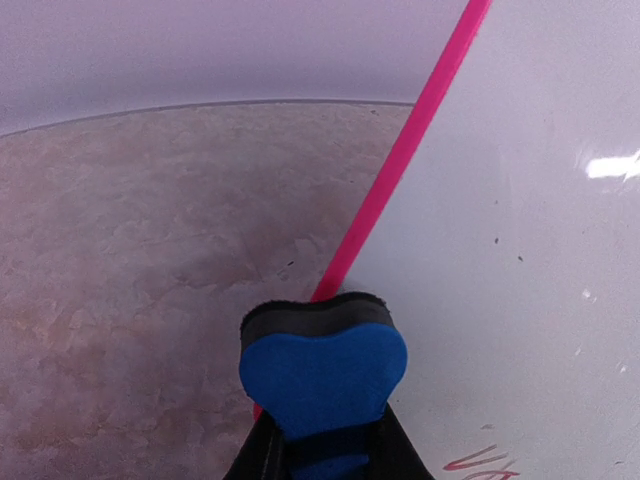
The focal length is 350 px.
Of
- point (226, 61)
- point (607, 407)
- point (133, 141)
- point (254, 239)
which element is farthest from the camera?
point (226, 61)

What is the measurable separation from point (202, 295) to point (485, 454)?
17.1cm

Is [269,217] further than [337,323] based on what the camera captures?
Yes

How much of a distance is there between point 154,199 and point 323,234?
127 millimetres

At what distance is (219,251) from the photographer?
0.222 m

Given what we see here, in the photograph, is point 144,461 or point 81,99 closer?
point 144,461

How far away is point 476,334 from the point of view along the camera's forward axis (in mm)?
110

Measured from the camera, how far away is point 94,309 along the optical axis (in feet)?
0.554

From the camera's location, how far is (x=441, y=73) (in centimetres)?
8.7

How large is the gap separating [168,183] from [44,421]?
18.6 cm

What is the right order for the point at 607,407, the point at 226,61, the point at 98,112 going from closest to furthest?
1. the point at 607,407
2. the point at 98,112
3. the point at 226,61

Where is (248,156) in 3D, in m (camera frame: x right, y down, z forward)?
(-0.063, -0.073, 0.297)

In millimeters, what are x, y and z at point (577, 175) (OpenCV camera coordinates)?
(83, -21, 92)

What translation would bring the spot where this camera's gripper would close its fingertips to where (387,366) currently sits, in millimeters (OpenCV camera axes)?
(14, -21, -15)

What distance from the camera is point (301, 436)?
0.077 meters

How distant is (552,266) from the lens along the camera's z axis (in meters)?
0.101

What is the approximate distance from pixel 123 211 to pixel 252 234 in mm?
94

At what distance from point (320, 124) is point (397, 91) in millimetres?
214

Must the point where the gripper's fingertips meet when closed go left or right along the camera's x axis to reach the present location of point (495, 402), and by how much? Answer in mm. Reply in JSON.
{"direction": "right", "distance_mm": 67}

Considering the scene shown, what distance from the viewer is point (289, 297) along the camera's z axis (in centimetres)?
21.4

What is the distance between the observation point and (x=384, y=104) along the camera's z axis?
1.673 ft

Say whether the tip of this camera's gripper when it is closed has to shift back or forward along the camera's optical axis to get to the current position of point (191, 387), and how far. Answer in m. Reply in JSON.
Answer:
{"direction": "forward", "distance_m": 0.066}

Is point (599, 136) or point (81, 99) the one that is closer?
point (599, 136)

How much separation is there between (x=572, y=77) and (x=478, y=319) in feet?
0.281

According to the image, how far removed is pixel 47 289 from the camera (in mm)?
165

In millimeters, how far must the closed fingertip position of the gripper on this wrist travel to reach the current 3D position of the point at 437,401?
49

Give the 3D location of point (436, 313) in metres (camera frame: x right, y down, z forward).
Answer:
(0.037, 0.023, 0.107)
